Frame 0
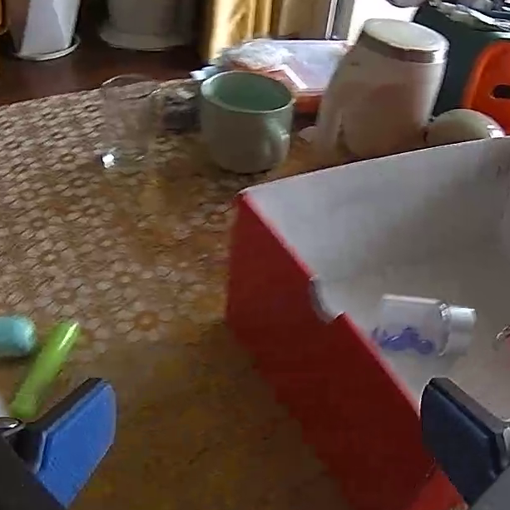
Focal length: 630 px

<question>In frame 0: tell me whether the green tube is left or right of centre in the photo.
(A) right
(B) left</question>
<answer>(B)</answer>
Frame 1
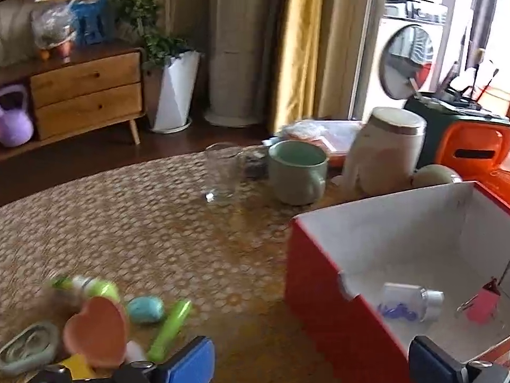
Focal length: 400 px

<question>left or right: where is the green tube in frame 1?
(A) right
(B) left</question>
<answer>(B)</answer>
